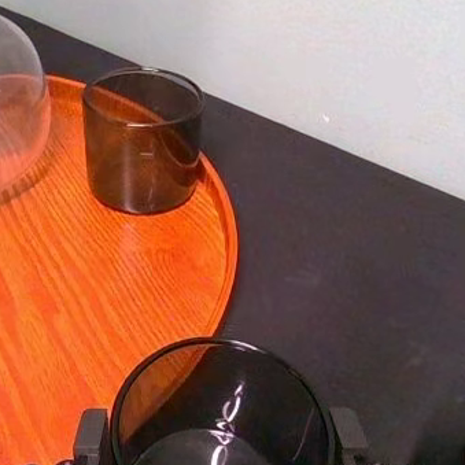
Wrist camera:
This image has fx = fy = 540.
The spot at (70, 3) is 2.5 centimeters above the work surface.
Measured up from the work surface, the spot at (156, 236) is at 0.0 centimeters.
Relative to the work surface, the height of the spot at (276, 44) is 5.1 centimeters.
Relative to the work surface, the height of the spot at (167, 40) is 2.3 centimeters.
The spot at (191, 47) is 2.5 centimeters above the work surface.
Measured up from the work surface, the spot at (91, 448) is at 6.0 centimeters.
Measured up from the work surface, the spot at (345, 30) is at 7.4 centimeters.
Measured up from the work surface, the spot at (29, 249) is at 0.0 centimeters.
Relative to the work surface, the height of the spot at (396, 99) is 4.3 centimeters.
